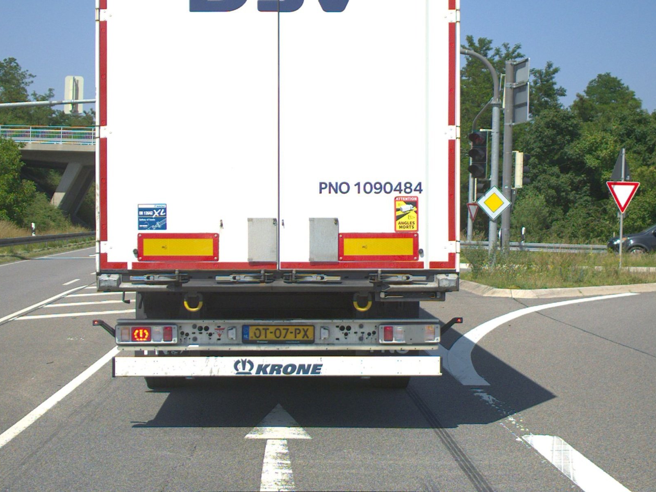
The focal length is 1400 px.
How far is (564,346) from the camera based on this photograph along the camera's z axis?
1715 cm

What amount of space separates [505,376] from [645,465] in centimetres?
503

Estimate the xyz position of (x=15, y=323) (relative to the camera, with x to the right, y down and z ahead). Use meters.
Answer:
(-4.43, 1.10, 19.85)

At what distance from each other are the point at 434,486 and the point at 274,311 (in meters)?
3.93

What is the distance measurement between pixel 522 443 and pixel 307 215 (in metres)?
2.21

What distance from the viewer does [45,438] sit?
31.6 ft

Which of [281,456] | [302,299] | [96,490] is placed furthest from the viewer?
[302,299]

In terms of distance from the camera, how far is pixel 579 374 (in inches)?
559

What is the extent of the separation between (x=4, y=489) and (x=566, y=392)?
20.3 ft

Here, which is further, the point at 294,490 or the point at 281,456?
the point at 281,456

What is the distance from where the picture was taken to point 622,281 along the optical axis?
30060mm

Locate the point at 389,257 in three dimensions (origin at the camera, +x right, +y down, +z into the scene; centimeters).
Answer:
(43, 8, 983)

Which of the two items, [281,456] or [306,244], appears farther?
[306,244]

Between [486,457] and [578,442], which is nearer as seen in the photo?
[486,457]

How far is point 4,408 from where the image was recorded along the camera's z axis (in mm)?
11239

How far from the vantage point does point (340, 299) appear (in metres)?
11.8

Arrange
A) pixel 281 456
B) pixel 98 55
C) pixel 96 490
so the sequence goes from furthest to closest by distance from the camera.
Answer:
1. pixel 98 55
2. pixel 281 456
3. pixel 96 490

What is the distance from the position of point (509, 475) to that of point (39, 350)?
8723 mm

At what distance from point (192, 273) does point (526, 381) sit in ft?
15.9

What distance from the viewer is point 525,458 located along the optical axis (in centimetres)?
921

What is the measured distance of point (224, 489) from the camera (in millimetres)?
7918

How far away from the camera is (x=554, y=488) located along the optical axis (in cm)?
804

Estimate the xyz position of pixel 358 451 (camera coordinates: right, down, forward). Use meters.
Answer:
(0.20, 1.37, 9.43)
